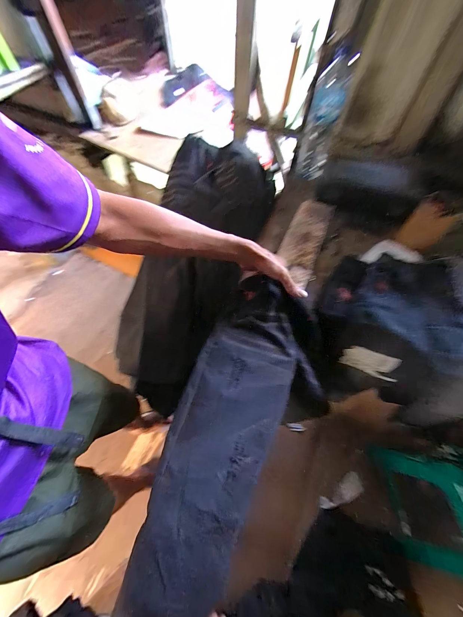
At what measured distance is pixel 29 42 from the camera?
1.314m

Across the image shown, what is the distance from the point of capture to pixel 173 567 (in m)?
0.333

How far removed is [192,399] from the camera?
45.4 cm

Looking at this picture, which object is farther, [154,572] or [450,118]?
[450,118]

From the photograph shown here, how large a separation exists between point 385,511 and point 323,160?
145.2 cm

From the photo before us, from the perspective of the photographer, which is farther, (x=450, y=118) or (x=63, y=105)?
(x=63, y=105)

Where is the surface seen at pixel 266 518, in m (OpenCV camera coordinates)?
(0.158, 0.959, 1.117)

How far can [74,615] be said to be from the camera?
0.518 m

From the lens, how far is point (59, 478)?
473 millimetres

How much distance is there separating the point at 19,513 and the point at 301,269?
710 millimetres

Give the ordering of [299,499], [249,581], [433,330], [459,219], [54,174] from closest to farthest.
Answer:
[54,174]
[433,330]
[459,219]
[249,581]
[299,499]

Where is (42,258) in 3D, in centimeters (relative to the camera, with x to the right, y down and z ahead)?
(-137.2, -36.0, 177.3)

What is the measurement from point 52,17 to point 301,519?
263.3 centimetres

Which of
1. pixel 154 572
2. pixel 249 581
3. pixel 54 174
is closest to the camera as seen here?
pixel 54 174

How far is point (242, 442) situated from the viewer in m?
0.424

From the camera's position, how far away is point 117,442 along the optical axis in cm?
123.2

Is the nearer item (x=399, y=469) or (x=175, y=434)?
(x=175, y=434)

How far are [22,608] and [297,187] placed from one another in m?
1.399

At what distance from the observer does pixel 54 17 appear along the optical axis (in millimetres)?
1183

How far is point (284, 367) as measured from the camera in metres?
0.489

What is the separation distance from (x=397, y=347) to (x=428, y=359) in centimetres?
6.9

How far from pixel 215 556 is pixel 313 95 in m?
1.138

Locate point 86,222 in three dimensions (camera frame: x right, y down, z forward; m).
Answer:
(-0.167, -0.100, 0.283)
